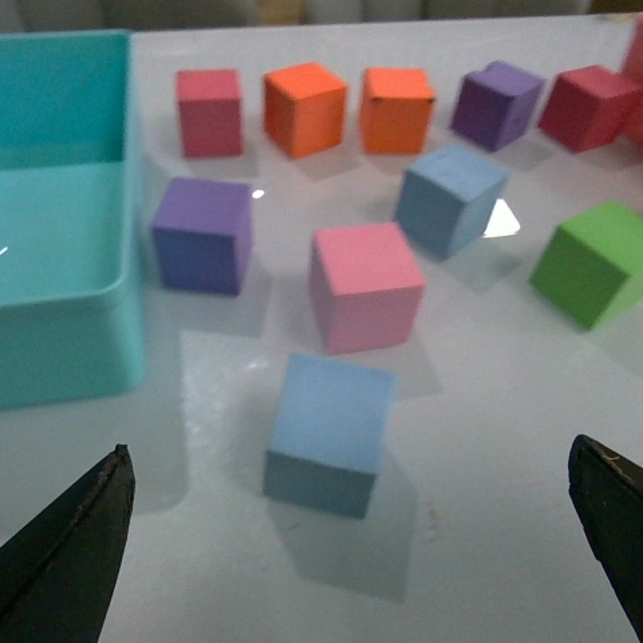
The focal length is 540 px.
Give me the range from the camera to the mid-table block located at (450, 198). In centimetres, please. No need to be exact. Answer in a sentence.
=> In this image, the depth of the mid-table block located at (450, 198) is roughly 40cm.
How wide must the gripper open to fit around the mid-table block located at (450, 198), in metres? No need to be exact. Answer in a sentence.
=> The mid-table block located at (450, 198) has a width of 0.08m.
